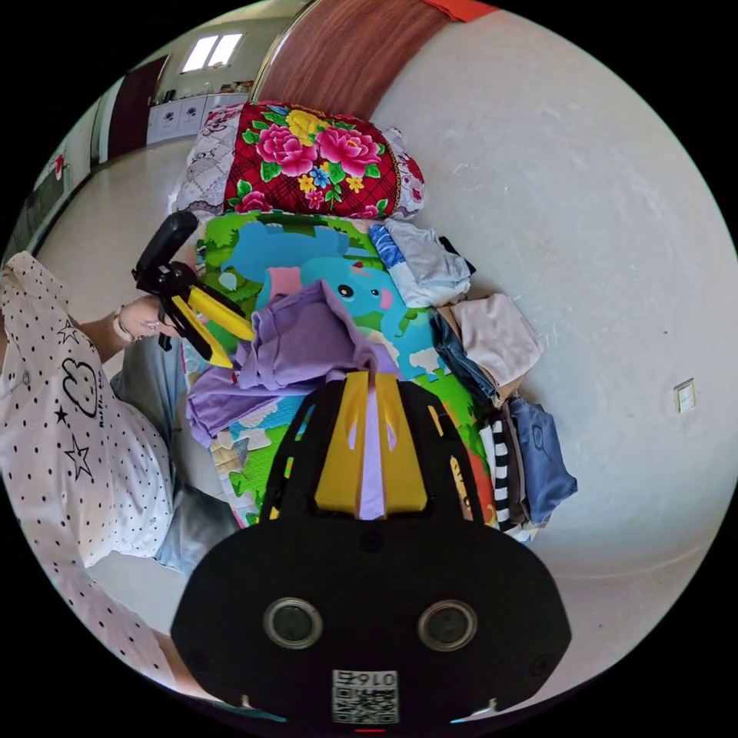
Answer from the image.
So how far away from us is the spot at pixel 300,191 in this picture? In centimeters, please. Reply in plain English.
The camera is separated from the spot at pixel 300,191 by 62.1 centimeters.
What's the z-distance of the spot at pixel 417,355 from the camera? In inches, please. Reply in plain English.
Along the camera's viewing axis, the spot at pixel 417,355 is 27.3 inches out.
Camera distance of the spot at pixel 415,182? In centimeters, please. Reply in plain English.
The spot at pixel 415,182 lies at roughly 83.2 centimeters from the camera.
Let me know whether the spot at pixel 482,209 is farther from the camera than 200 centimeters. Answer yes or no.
no
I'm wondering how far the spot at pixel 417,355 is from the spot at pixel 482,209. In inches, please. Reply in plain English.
The vector from the spot at pixel 482,209 to the spot at pixel 417,355 has a length of 31.7 inches.
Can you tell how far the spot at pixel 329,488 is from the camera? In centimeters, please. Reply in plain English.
The distance from the camera to the spot at pixel 329,488 is 6.3 centimeters.
